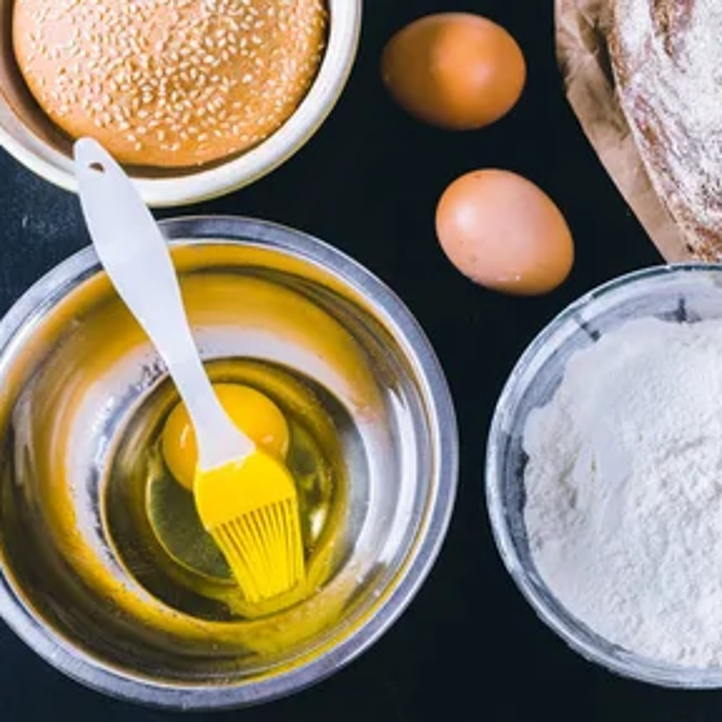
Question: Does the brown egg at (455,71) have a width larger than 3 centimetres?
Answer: yep

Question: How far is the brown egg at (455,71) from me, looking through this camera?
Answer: 108.2 centimetres

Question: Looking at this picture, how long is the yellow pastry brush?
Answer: 19.1 centimetres

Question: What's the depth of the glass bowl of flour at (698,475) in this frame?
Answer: 107.3 centimetres

